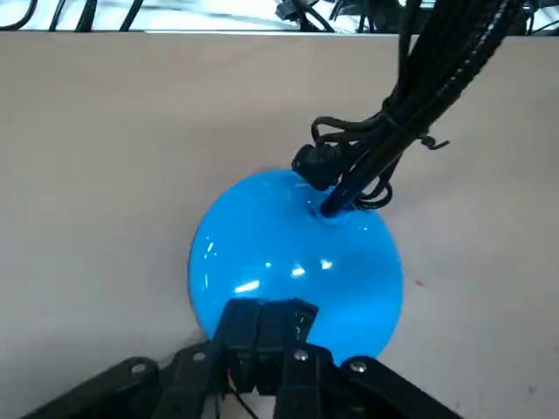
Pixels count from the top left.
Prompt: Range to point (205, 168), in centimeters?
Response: around 23.5 cm

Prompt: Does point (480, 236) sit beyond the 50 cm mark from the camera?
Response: nope

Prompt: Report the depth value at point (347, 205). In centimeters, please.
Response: around 19.9 cm

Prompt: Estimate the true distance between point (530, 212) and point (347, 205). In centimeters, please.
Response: around 20.4 cm

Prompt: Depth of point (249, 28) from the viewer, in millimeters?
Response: around 303 mm

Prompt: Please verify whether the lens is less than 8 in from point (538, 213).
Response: nope

